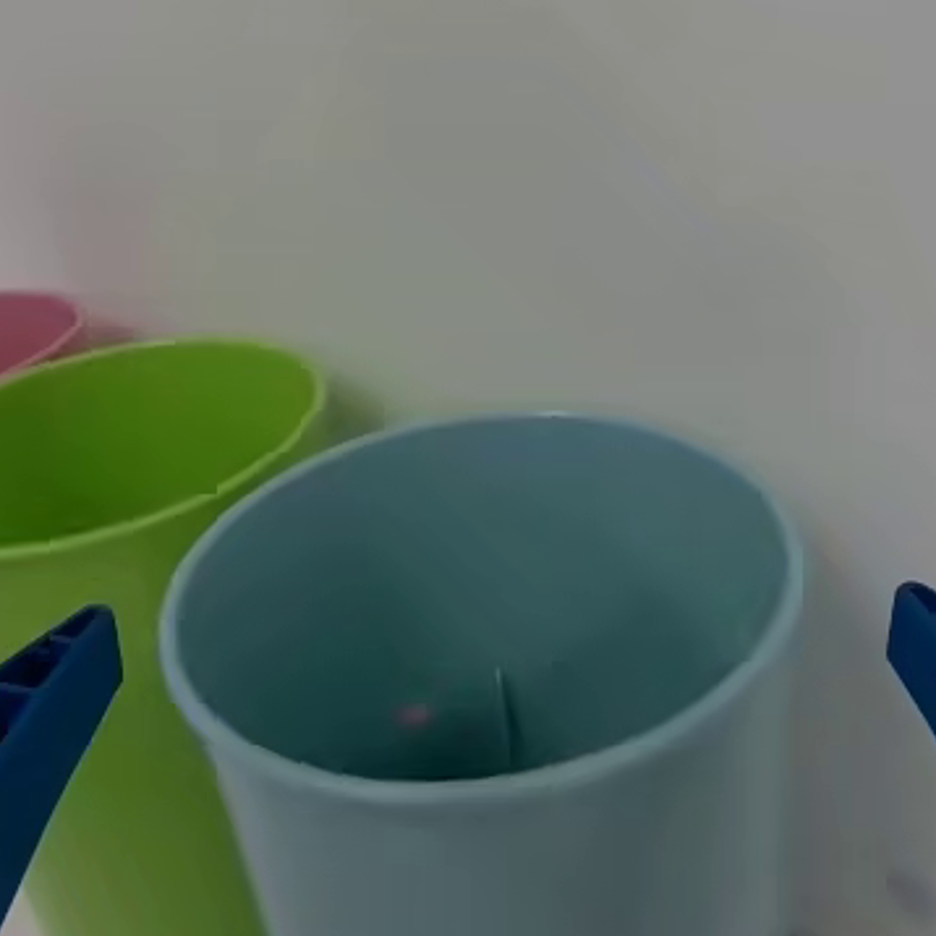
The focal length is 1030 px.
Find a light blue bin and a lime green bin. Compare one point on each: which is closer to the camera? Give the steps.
Light blue bin: pixel (607, 929), depth ≈ 22.2 cm
Lime green bin: pixel (142, 887), depth ≈ 35.8 cm
Depths: 22.2 < 35.8
Closer to the camera: light blue bin
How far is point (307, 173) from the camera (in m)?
0.407
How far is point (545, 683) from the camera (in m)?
0.369
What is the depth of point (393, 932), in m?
0.224
